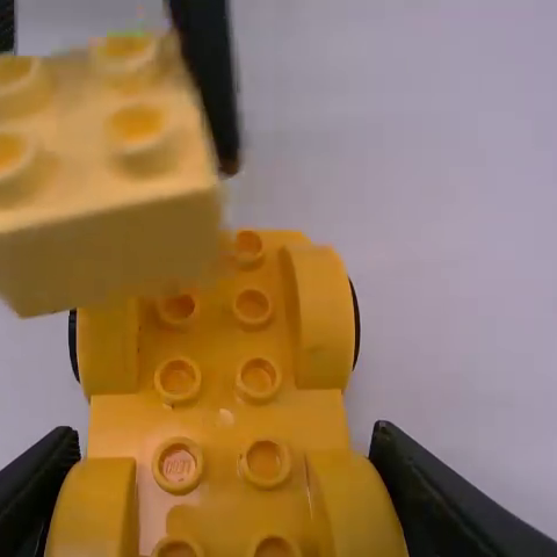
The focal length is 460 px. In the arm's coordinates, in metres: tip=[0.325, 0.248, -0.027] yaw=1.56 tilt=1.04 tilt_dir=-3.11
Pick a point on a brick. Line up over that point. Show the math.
Brick: pixel (80, 174)
Spot straight below the gripper: (222, 450)
Gap right in the picture ~ -0.012 m
Gap up in the picture ~ 0.017 m
Picture right, in the arm's axes = (cos(yaw), sin(yaw)) = (cos(1.56), sin(1.56)) = (0.011, 1.000)
Picture up, in the arm's axes = (-sin(yaw), cos(yaw)) = (-1.000, 0.011)
Move = gap right * picture right + gap up * picture up = -0.012 * (0.011, 1.000) + 0.017 * (-1.000, 0.011) = (-0.017, -0.012) m
New position = tip + move = (0.325, 0.248) + (-0.017, -0.012) = (0.308, 0.236) m
Distance to move = sqrt((-0.017)**2 + (-0.012)**2) = 0.021 m
Lined up to begin with (within 0.02 m)? 0.021 >= 0.02, so no
